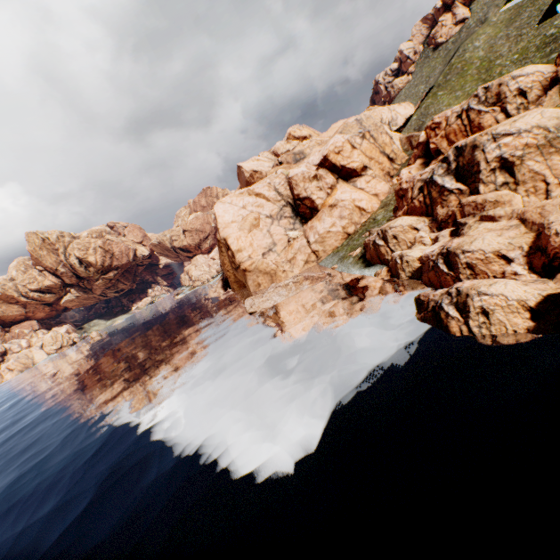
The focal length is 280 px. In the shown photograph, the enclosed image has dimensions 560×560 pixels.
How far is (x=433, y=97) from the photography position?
71172 millimetres

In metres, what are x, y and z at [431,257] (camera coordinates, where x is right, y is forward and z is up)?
(12.27, 23.07, 1.81)

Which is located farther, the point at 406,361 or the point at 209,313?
the point at 209,313

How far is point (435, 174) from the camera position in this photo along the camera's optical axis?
1122 inches

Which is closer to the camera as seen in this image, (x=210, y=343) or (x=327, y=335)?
(x=327, y=335)

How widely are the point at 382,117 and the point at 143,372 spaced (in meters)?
80.4

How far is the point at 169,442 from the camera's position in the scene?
19062mm

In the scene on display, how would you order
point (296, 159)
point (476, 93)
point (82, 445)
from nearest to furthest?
1. point (82, 445)
2. point (476, 93)
3. point (296, 159)

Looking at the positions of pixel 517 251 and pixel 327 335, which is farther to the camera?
pixel 327 335

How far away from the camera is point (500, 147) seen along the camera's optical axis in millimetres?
23326

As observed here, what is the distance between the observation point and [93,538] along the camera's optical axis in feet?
46.3

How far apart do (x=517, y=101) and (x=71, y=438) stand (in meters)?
68.3

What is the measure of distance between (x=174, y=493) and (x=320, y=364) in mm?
10920

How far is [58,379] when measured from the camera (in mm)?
58299

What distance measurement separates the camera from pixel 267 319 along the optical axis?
34510 millimetres

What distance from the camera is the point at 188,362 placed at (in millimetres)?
32471

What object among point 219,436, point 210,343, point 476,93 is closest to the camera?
point 219,436

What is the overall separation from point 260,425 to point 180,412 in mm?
8964

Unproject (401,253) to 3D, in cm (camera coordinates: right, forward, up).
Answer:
(1183, 2760, 259)

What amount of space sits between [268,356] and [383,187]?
45.8 meters

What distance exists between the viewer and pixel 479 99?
146 ft

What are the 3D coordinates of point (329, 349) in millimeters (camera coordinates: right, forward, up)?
(3709, 21174, -5160)

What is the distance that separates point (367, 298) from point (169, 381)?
21729 millimetres
